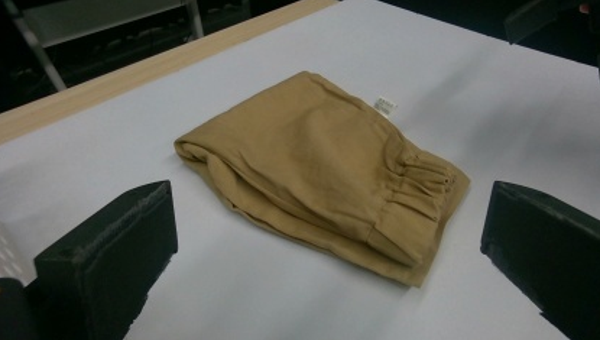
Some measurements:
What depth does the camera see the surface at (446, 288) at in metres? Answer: About 0.219 m.
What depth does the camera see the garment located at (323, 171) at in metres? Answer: About 0.249 m.
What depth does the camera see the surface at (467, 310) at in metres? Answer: About 0.209 m.
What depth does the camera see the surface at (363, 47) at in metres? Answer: About 0.458 m.
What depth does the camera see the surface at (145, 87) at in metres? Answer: About 0.379 m.
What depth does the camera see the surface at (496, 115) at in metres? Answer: About 0.355 m.
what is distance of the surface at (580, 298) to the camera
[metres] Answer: About 0.063 m from the camera.
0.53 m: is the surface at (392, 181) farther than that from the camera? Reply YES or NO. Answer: NO
